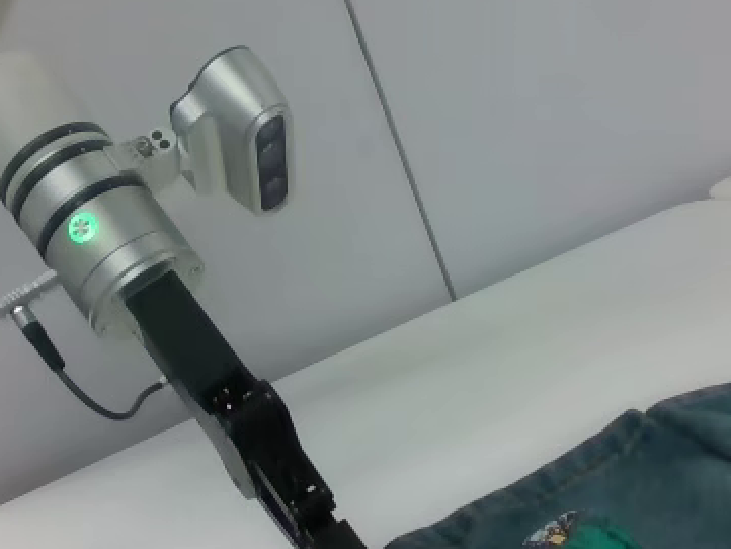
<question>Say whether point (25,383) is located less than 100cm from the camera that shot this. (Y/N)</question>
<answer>Y</answer>
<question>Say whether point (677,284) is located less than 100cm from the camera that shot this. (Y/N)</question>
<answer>Y</answer>
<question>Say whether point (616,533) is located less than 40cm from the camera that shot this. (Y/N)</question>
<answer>N</answer>
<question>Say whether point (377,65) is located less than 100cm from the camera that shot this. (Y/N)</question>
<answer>Y</answer>
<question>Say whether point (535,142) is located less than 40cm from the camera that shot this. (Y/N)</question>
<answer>N</answer>
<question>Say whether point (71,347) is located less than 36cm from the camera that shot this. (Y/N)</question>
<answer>N</answer>
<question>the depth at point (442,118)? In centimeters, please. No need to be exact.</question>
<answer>88</answer>
